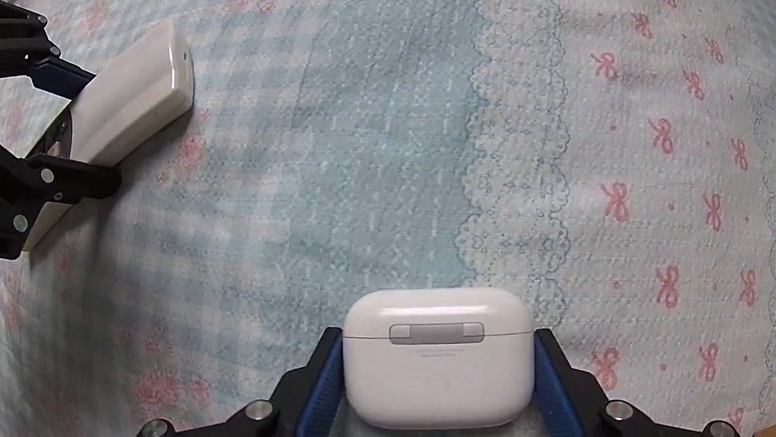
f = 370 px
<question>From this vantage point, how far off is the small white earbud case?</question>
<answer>10 cm</answer>
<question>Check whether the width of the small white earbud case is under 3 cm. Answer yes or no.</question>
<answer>no</answer>
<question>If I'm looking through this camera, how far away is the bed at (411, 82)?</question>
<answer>13 cm</answer>
